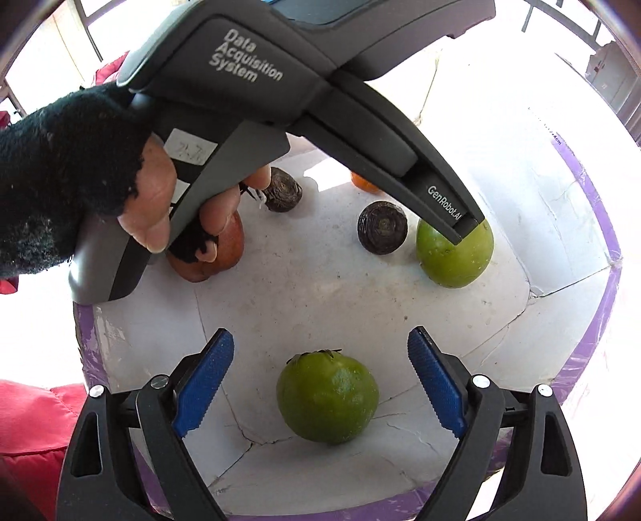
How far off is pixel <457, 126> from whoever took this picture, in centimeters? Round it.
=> Roughly 17cm.
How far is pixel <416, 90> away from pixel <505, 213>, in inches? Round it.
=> Roughly 6in.
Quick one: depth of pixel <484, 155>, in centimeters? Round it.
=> Roughly 16cm.
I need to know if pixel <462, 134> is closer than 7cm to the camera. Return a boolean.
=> False
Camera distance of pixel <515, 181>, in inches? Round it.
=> Roughly 6in.
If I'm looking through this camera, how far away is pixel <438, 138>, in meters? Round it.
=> Roughly 0.20m.
